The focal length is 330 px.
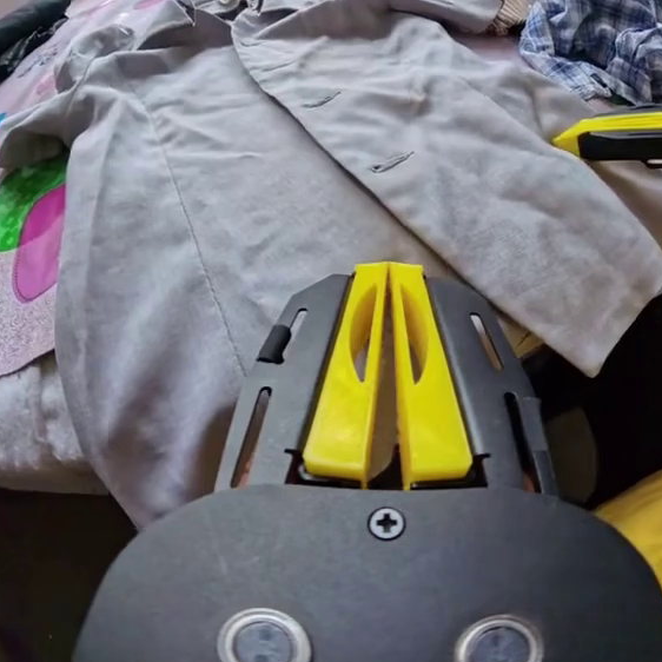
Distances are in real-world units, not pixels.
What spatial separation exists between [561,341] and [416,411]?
5.84 inches

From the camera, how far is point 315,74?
0.896 feet

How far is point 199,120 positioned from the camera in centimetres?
25.6

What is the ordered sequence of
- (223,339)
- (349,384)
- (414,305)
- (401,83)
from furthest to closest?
(401,83) → (223,339) → (414,305) → (349,384)

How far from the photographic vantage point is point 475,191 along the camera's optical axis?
0.20m

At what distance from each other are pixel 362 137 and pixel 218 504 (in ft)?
0.80

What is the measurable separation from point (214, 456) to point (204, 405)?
0.089 ft

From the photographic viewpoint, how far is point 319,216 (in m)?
0.20

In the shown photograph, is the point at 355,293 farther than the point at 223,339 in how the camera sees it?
No

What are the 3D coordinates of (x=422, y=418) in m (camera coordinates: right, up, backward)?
(0.020, -0.021, -0.074)

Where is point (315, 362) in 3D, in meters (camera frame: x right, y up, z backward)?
(-0.004, -0.008, -0.088)

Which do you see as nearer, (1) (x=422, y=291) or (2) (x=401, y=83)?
(1) (x=422, y=291)

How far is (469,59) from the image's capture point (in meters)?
0.25

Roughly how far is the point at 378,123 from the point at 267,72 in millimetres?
156

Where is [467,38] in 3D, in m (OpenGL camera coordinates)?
(0.174, 0.391, -0.307)

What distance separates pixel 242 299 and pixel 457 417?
0.466 ft

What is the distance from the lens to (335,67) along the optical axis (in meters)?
0.28

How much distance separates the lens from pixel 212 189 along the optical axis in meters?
0.22

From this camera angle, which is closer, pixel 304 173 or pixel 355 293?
pixel 355 293

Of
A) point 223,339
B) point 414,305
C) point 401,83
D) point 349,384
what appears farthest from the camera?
point 401,83

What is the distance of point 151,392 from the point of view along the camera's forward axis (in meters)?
0.17

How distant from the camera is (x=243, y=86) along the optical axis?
0.28m

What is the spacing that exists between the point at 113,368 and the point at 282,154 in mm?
185
